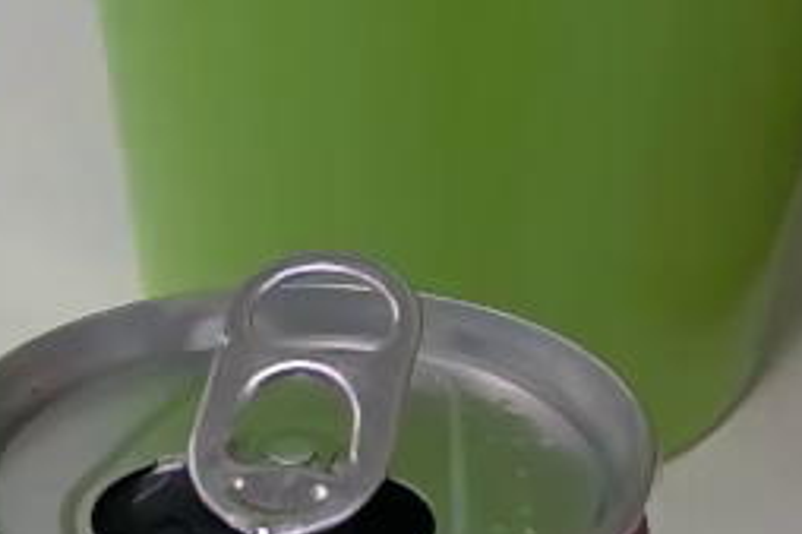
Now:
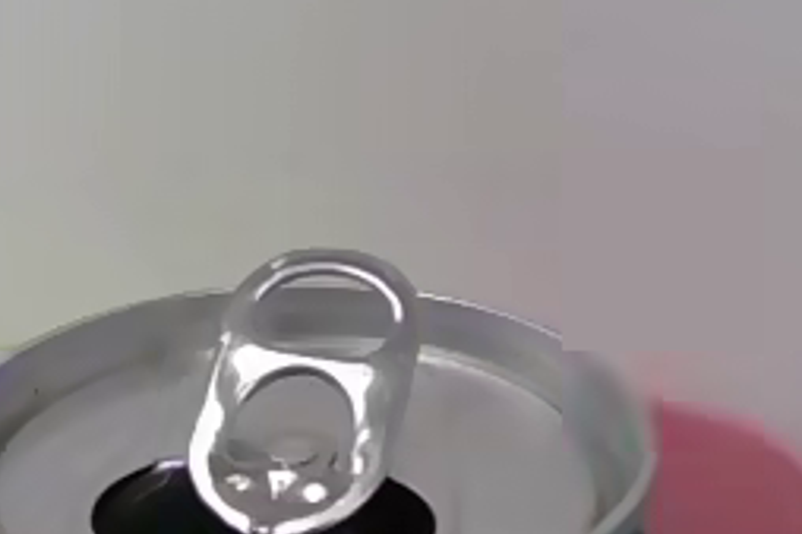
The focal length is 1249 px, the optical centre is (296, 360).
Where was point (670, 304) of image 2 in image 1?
out of view
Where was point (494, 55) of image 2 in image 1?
out of view
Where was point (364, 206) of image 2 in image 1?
out of view
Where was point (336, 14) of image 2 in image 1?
out of view
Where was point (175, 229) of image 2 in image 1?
out of view
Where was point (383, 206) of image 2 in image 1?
out of view
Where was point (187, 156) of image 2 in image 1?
out of view
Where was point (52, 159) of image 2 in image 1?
out of view
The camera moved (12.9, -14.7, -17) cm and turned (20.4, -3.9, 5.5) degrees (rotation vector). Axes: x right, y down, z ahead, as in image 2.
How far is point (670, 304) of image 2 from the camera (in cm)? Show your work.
Same point in image 1: out of view, so can't triangulate
Depth ~ 37.1 cm
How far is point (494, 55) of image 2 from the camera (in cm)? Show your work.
Same point in image 1: out of view, so can't triangulate
Depth ~ 37.4 cm
